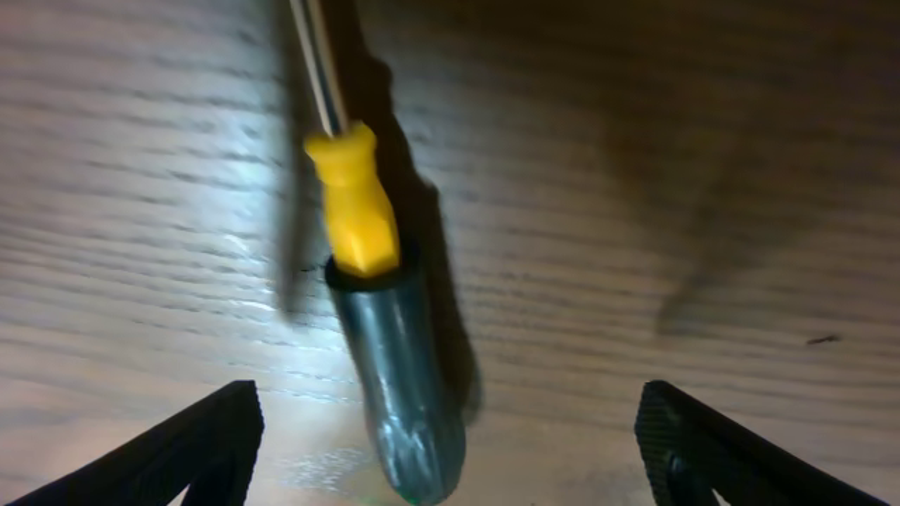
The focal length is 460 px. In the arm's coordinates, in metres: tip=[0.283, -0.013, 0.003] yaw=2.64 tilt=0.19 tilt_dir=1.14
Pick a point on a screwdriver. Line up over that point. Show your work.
Screwdriver: pixel (401, 380)
Spot straight below the gripper: (444, 404)
Offset right in the image ≈ -0.008 m
Offset up in the image ≈ 0.010 m
Image right, in the arm's axes = (cos(yaw), sin(yaw)) = (cos(2.64), sin(2.64)) = (-0.877, 0.481)
Image up, in the arm's axes = (-sin(yaw), cos(yaw)) = (-0.481, -0.877)
Move = offset right × image right + offset up × image up = -0.008 × (-0.877, 0.481) + 0.010 × (-0.481, -0.877) = (0.002, -0.013) m
New position = tip + move = (0.283, -0.013) + (0.002, -0.013) = (0.285, -0.026) m
Distance to move = √(0.002² + (-0.013)²) = 0.013 m
Lined up already (within 0.02 m)? 0.013 < 0.02, so yes
